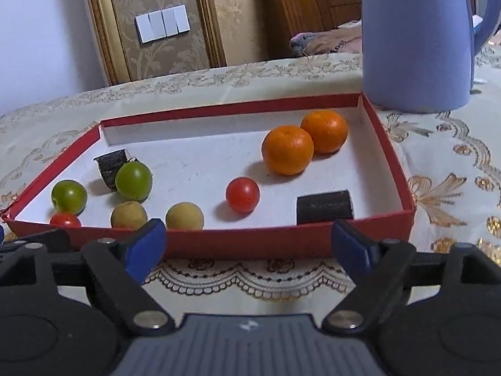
- Judging by the photo, is the yellowish fruit located at 127,215 more to the left or more to the right than the small red tomato located at 243,191?
A) right B) left
- B
- Given a maximum jaw aperture of 40 mm, is the small red tomato located at 243,191 narrow enough to be grasped between the jaws?
A) No B) Yes
- B
